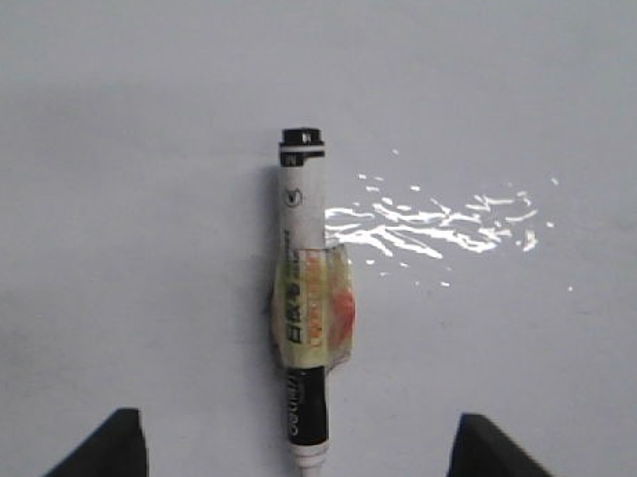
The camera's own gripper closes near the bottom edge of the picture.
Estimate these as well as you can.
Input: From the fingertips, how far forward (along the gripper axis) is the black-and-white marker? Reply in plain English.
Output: The black-and-white marker: 10.9 cm.
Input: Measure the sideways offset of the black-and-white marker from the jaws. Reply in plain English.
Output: 0.3 cm right or so.
